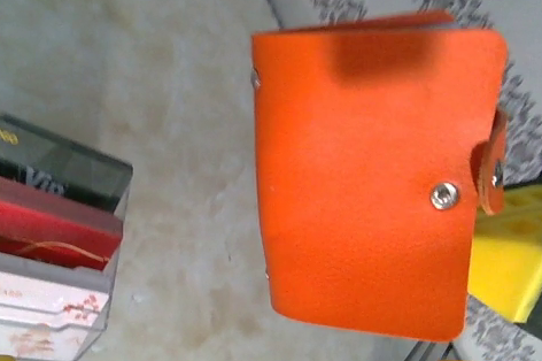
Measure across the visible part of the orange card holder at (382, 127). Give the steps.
True size ≈ 8.0 cm
Opposite edges: (257, 176), (502, 176)
Apparent size = 502 - 257 = 245 px
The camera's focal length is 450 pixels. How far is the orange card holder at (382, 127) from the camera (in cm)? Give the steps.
Distance = focal length · true size / apparent size = 450 · 8.0 / 245 = 14.7 cm
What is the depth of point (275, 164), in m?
0.159
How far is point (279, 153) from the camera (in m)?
0.157
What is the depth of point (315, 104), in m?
0.147
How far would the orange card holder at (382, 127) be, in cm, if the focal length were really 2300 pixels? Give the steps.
Distance = focal length · true size / apparent size = 2300 · 8.0 / 245 = 75.1 cm
